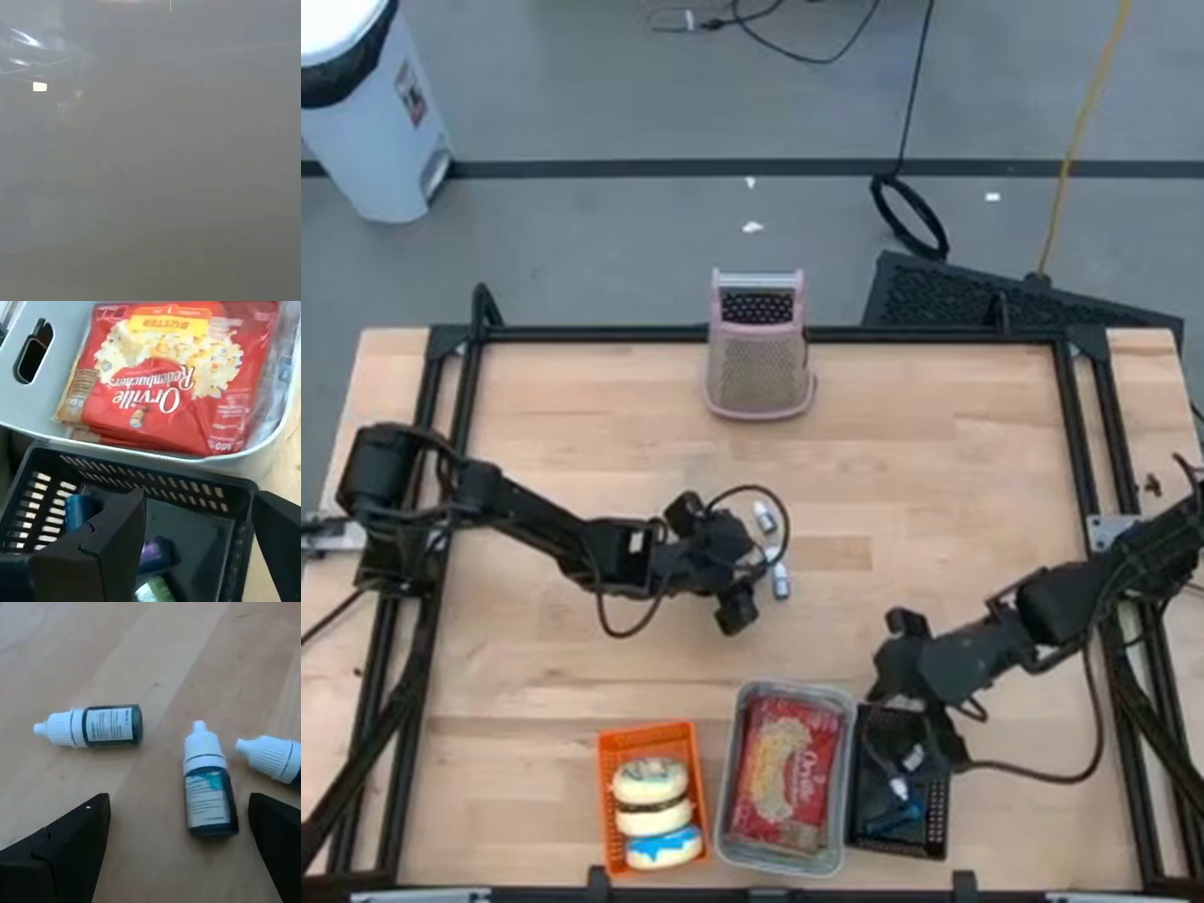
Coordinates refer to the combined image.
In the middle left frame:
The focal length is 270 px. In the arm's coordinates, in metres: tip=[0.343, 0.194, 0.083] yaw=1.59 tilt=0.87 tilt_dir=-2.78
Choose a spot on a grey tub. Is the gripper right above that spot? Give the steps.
Grey tub: pixel (13, 400)
Where the gripper would land: (231, 527)
Gap right in the image ≈ -0.138 m
Gap up in the image ≈ 0.089 m
Image right, in the arm's axes = (cos(yaw), sin(yaw)) = (cos(1.59), sin(1.59)) = (-0.019, 1.000)
Image up, in the arm's axes = (-sin(yaw), cos(yaw)) = (-1.000, -0.019)
Move = gap right × image right + gap up × image up = -0.138 × (-0.019, 1.000) + 0.089 × (-1.000, -0.019) = (-0.086, -0.140) m
Goal = tip + move = (0.343, 0.194) + (-0.086, -0.140) = (0.257, 0.054) m
Distance to move = √((-0.086)² + (-0.140)²) = 0.164 m
Lined up (within 0.02 m)? 0.164 ≥ 0.02, so no
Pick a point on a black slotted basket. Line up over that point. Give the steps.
Black slotted basket: pixel (153, 482)
Where the gripper would land: (231, 527)
Gap right in the image ≈ -0.040 m
Gap up in the image ≈ 0.025 m
Image right, in the arm's axes = (cos(yaw), sin(yaw)) = (cos(1.59), sin(1.59)) = (-0.019, 1.000)
Image up, in the arm's axes = (-sin(yaw), cos(yaw)) = (-1.000, -0.019)
Move = gap right × image right + gap up × image up = -0.040 × (-0.019, 1.000) + 0.025 × (-1.000, -0.019) = (-0.024, -0.040) m
Goal = tip + move = (0.343, 0.194) + (-0.024, -0.040) = (0.319, 0.154) m
Distance to move = √((-0.024)² + (-0.040)²) = 0.047 m
Lined up before moving (within 0.02 m)? 0.047 ≥ 0.02, so no
